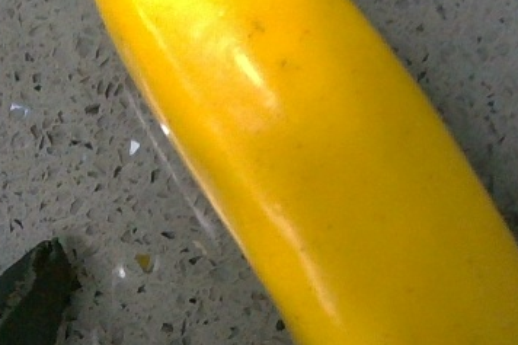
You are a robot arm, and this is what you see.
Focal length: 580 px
### The yellow banana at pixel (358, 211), left or right of the fingertips, and how much?
0.8 centimetres right

### How far is the yellow banana from where the picture was taken?
A: 11.3 centimetres
B: 7.5 centimetres
B: 7.5 centimetres

### The yellow banana: how far above or below the gripper axis, as the wrist camera sees it?
A: 2.2 centimetres down
B: 2.2 centimetres up
B: 2.2 centimetres up

